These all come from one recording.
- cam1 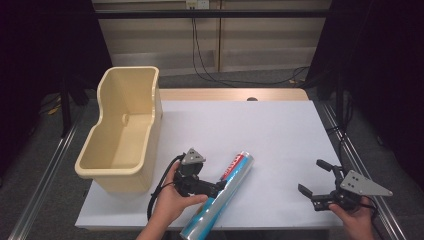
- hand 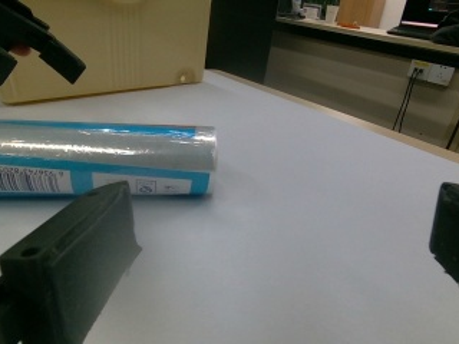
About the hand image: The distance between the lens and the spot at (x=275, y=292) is 19.3 centimeters.
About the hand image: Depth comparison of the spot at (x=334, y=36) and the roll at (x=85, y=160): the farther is the spot at (x=334, y=36).
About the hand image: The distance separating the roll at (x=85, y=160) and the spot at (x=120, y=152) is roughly 2.5 centimeters.
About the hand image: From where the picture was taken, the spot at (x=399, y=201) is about 29.2 centimeters away.
